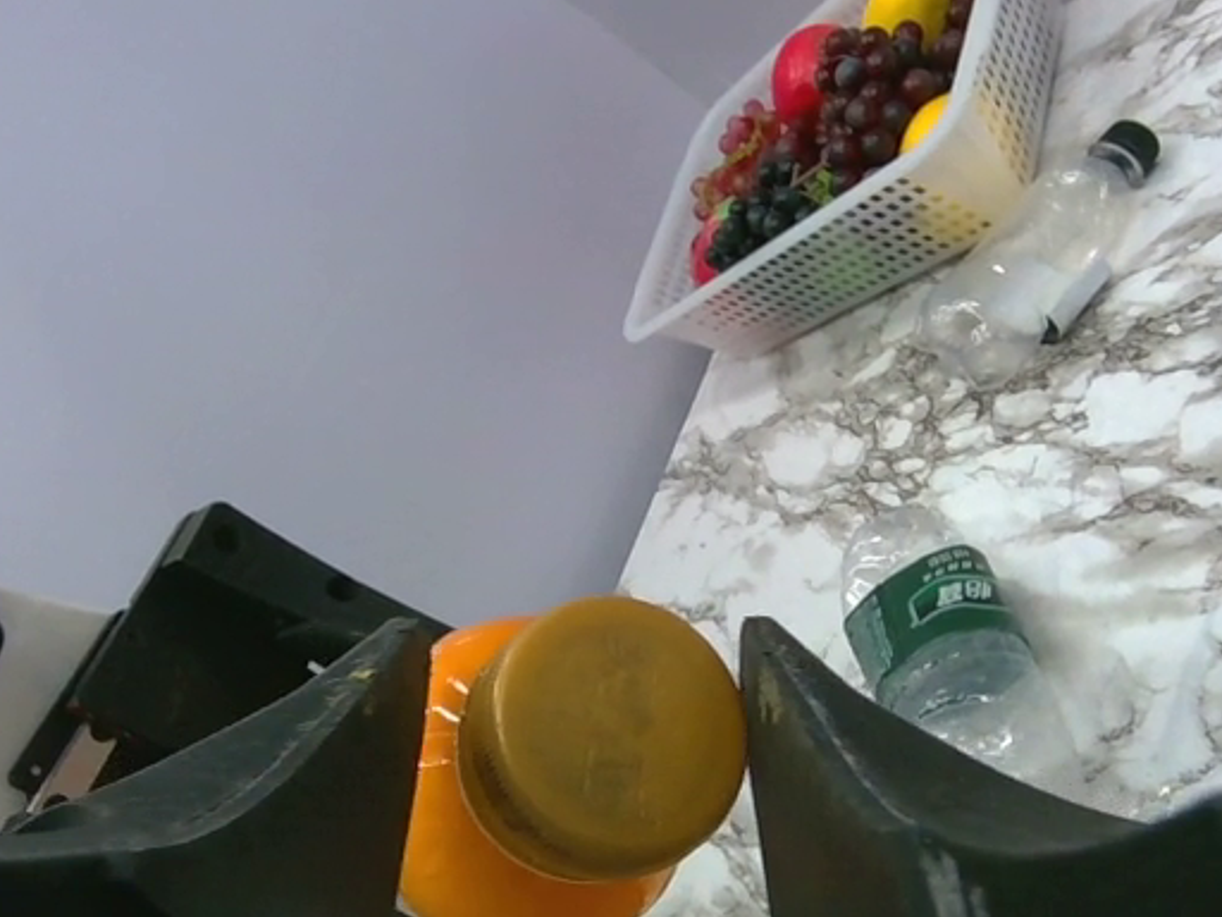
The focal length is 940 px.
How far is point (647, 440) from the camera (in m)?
0.873
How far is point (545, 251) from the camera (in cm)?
83.3
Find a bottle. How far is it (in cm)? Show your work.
Location: (1020, 290)
Opposite edges: (945, 367), (1158, 144)
Apparent size = sqrt((1158 - 945)^2 + (367 - 144)^2) = 308 px
True size: about 15.7 cm
Distance = focal length * true size / apparent size = 940 * 15.7 / 308 = 47.9 cm
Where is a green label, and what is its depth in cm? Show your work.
Location: (939, 598)
Opposite edges: (851, 639), (997, 587)
Apparent size = sqrt((997 - 851)^2 + (639 - 587)^2) = 155 px
True size: about 7.1 cm
Distance = focal length * true size / apparent size = 940 * 7.1 / 155 = 43.1 cm
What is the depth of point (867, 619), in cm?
44.6
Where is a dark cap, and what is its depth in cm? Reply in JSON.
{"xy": [1130, 144], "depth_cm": 48.2}
